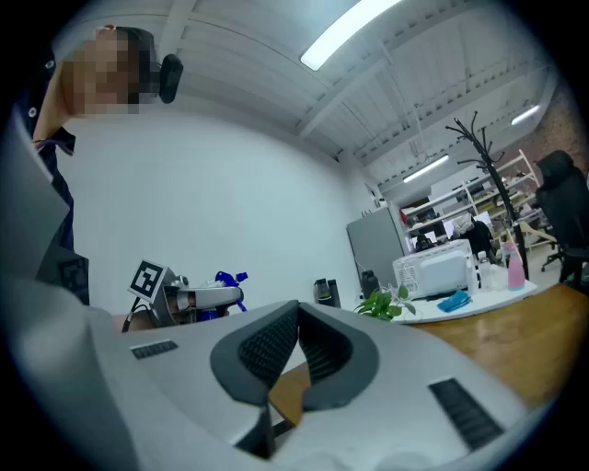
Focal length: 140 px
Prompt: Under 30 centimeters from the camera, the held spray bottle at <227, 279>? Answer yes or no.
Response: yes

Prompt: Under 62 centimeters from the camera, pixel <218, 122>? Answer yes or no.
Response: no

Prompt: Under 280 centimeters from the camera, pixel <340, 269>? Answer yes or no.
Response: yes

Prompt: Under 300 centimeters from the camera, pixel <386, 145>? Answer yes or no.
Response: yes

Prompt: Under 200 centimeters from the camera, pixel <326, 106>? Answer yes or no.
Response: yes

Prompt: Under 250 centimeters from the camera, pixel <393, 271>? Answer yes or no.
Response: yes

